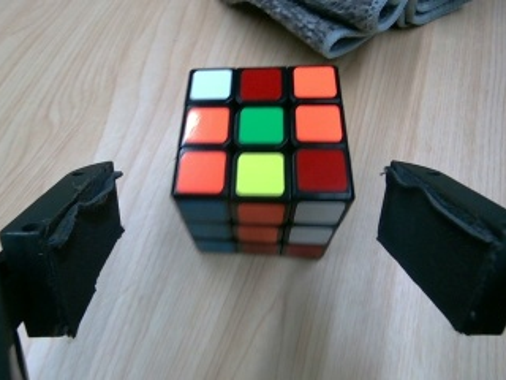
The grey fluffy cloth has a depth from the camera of 0.172 m.
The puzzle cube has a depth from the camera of 0.104 m.
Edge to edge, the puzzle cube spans 0.054 m.
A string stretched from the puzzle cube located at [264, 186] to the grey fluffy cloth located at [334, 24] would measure 0.115 m.
